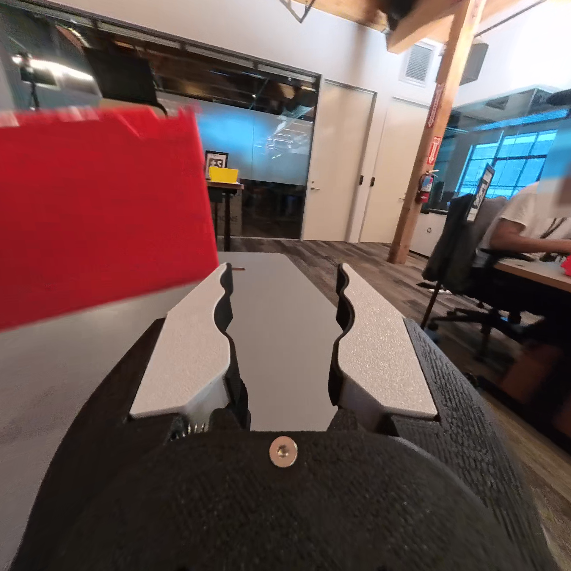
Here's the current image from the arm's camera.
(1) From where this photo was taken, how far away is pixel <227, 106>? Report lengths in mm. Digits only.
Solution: 3341
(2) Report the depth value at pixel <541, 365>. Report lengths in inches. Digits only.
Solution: 44.4
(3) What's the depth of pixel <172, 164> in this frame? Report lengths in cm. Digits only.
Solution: 12.8
